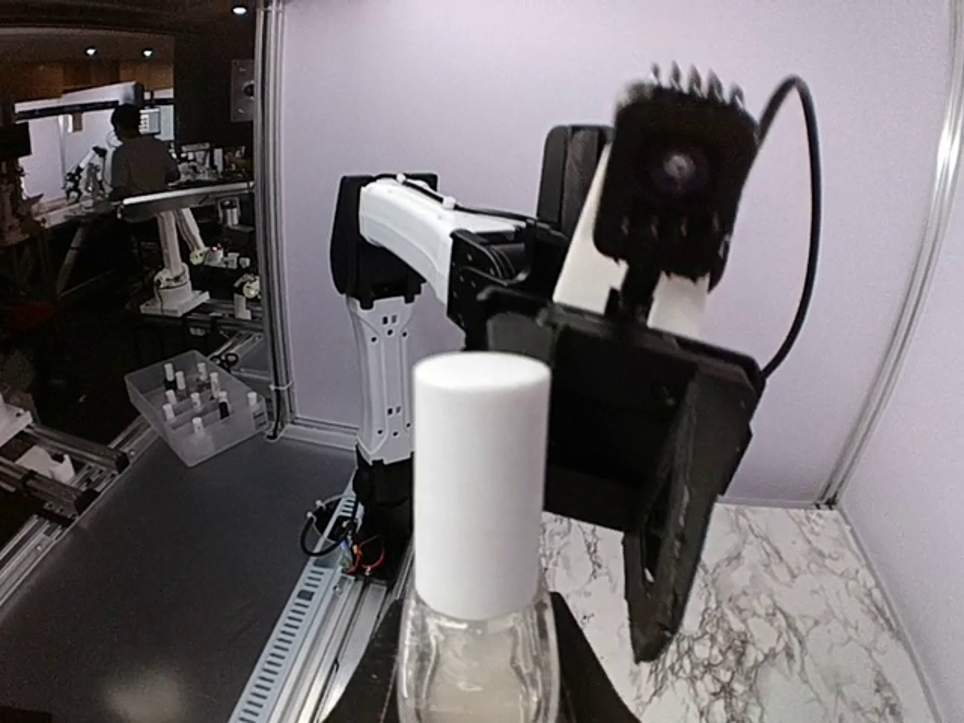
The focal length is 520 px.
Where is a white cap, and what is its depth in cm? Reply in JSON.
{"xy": [479, 402], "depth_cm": 5.3}
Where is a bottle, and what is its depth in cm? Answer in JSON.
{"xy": [476, 643], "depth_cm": 5.9}
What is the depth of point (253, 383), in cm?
98.7
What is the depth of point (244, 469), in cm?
75.6
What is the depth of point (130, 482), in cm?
68.4
